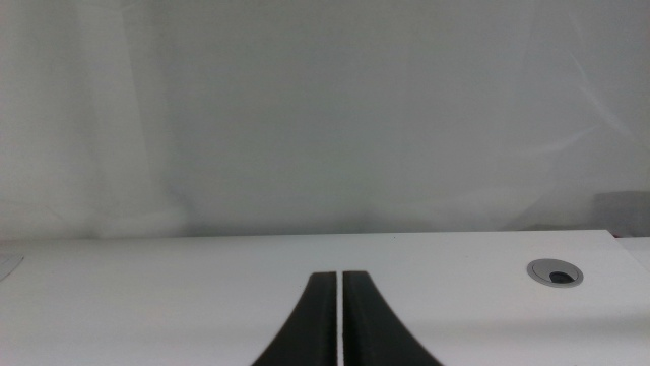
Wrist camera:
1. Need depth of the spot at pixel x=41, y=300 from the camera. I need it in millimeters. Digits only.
524
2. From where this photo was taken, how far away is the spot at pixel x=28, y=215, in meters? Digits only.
0.643
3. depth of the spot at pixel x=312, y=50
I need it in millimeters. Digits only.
553
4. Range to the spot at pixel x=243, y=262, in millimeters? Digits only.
573
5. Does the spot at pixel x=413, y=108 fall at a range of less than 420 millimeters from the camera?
no
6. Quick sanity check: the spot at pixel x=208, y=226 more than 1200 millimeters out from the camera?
no
